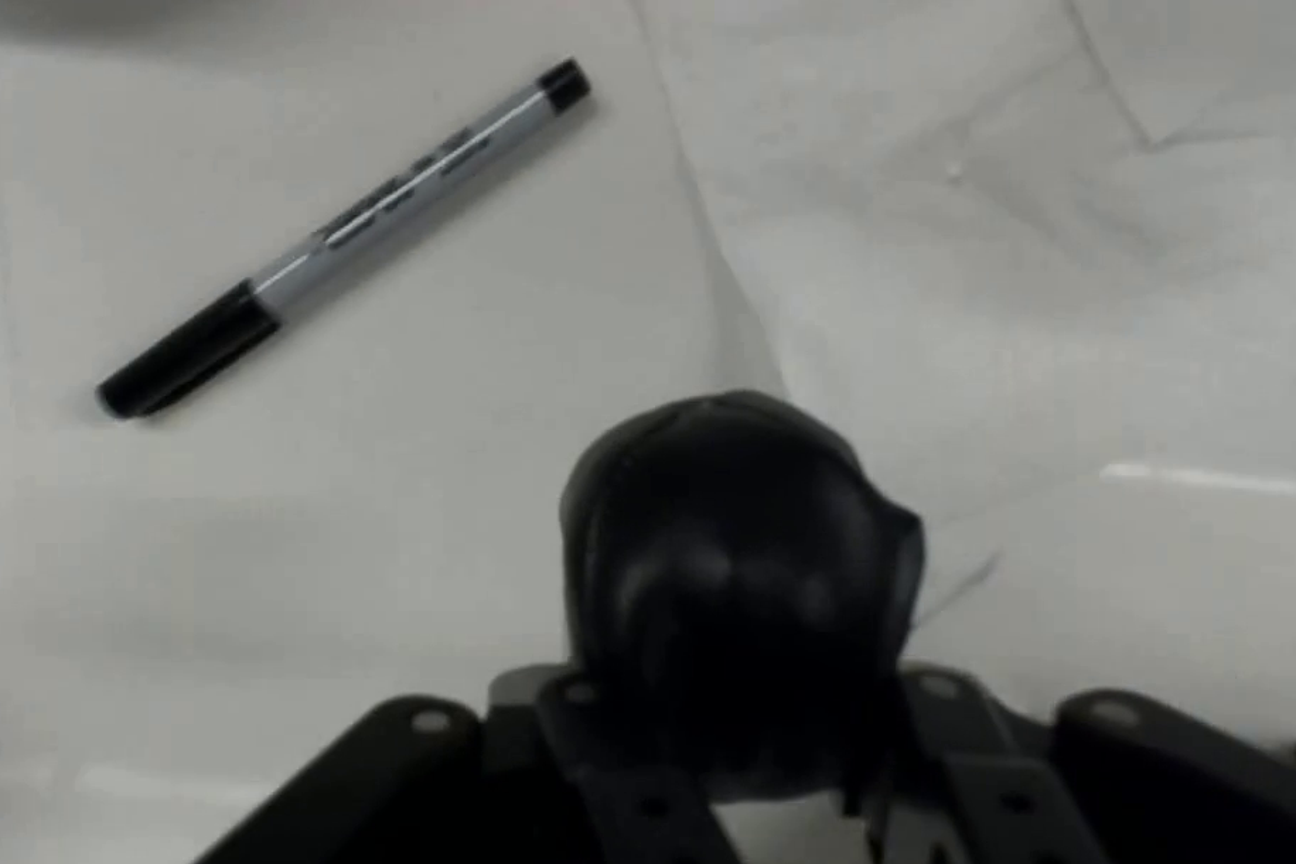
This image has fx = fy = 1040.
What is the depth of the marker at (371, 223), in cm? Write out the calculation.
True size ≈ 13.9 cm
Opposite edges: (112, 413), (581, 71)
Apparent size = √((581 - 112)² + (413 - 71)²) = 580 px
Depth = focal length × true size / apparent size = 1040 × 13.9 / 580 = 24.9 cm
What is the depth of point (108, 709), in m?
0.31
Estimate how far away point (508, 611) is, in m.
0.30
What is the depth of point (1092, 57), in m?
0.23
